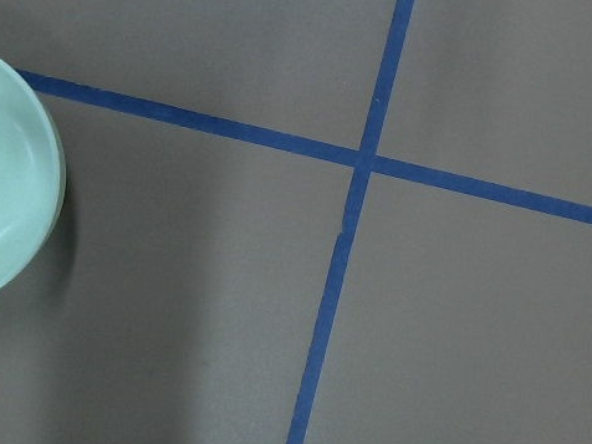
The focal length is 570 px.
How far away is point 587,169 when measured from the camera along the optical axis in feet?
1.118

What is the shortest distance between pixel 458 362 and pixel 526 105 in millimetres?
157

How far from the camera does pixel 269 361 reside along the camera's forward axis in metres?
0.343

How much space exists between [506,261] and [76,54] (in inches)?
10.93

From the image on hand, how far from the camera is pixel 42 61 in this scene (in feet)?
1.057

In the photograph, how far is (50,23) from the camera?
0.320m

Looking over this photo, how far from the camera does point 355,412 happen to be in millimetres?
348

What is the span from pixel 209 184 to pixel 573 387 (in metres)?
0.249

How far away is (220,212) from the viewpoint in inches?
13.15

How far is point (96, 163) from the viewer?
1.077ft

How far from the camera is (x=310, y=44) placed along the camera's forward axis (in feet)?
1.075

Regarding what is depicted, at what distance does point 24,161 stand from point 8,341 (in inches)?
4.20

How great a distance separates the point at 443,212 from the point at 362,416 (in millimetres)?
130

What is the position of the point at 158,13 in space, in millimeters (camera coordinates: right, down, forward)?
(-78, -119, 322)

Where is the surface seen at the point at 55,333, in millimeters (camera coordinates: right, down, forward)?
(-141, 65, 336)

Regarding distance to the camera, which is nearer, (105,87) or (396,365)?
(105,87)

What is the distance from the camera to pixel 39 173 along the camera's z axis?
313 millimetres

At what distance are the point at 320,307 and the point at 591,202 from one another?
17.2cm

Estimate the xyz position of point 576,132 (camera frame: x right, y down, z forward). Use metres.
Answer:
(0.164, -0.053, 0.339)
